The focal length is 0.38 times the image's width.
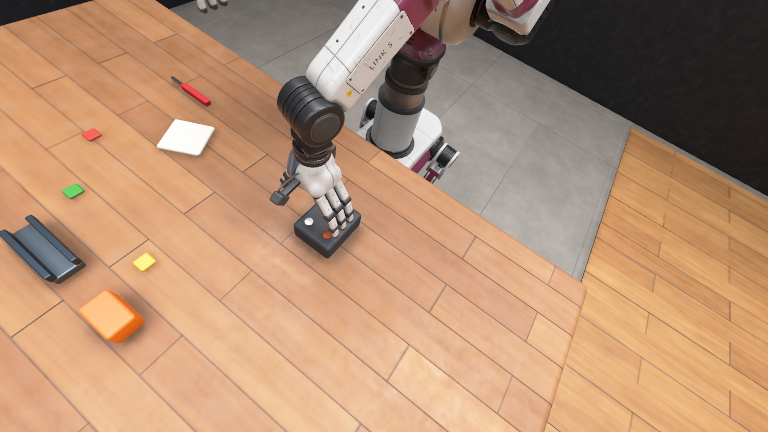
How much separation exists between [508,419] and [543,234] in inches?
58.38

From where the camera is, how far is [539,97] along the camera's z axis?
259.9cm

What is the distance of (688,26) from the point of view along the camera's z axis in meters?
2.110

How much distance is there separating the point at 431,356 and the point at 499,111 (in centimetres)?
223.2

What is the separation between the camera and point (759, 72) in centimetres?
206.1

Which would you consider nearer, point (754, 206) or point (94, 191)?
point (94, 191)

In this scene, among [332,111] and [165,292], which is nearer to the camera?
[332,111]

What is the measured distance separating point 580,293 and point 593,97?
2.656 m

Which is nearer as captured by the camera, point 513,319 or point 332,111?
point 332,111

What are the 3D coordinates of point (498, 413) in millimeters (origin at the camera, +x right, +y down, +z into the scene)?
(216, 373, 589)

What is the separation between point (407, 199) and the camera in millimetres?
809

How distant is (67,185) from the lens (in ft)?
2.187

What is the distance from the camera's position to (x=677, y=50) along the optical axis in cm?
221.6

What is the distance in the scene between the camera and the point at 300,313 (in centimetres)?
61.7

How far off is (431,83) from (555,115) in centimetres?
103.6

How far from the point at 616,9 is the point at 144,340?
10.530 ft

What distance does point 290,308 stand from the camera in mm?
619

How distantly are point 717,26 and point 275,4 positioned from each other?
3.183 m

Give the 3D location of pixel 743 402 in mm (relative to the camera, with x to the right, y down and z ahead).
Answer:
(1756, 911, 1523)

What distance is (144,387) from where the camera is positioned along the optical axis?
1.687 feet

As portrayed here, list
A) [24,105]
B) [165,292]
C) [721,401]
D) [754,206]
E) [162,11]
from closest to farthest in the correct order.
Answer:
[165,292] < [24,105] < [162,11] < [721,401] < [754,206]

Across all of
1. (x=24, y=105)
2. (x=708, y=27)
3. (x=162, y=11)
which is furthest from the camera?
(x=708, y=27)

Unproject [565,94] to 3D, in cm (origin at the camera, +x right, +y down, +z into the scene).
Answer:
(156.9, -105.0, 269.4)
